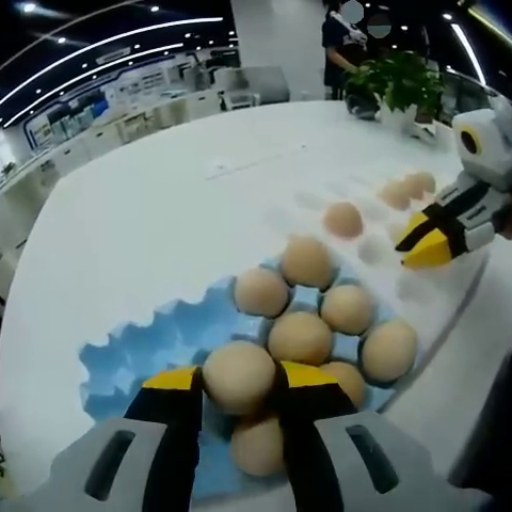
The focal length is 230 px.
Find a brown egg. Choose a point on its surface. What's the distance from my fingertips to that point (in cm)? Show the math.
Where the fingertips would meet: at (230, 347), depth ≈ 12.4 cm
Brown egg: at (261, 290), depth ≈ 15.7 cm
Ahead = object depth - fingertip depth = 15.7 - 12.4 = 3.3 cm
Right of the fingertips ≈ 2.2 cm
Down from the fingertips ≈ -2.9 cm
Straight-line distance = √(ahead² + right² + down²) = √(3.3² + 2.2² + (-2.9)²) = 4.9 cm
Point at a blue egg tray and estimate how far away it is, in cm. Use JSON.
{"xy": [182, 333], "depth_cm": 16.5}
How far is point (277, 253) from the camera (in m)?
0.243
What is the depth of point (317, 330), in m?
0.126
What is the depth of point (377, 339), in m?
0.119
